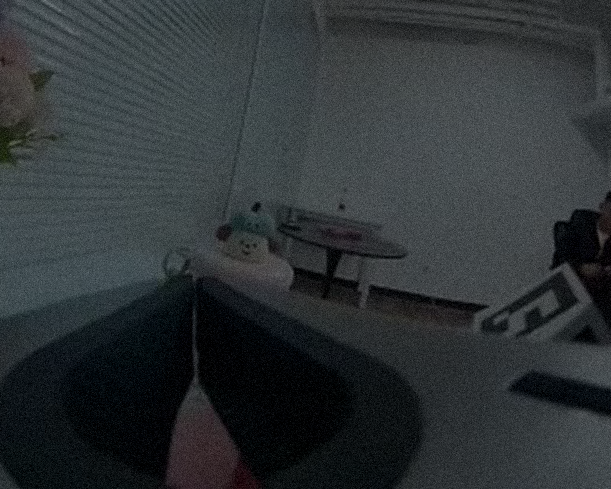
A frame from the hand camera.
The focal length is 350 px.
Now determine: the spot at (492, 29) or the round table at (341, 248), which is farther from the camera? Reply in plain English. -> The more distant is the spot at (492, 29).
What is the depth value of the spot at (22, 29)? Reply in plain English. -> Looks like 0.29 meters.
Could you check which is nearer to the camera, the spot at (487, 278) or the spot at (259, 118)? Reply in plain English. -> The spot at (259, 118) is closer.
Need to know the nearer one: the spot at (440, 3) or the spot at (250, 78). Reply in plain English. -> The spot at (250, 78) is closest.
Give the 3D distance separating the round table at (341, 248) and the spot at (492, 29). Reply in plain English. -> Looks like 2.66 meters.
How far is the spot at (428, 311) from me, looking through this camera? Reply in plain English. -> 3.68 meters from the camera.
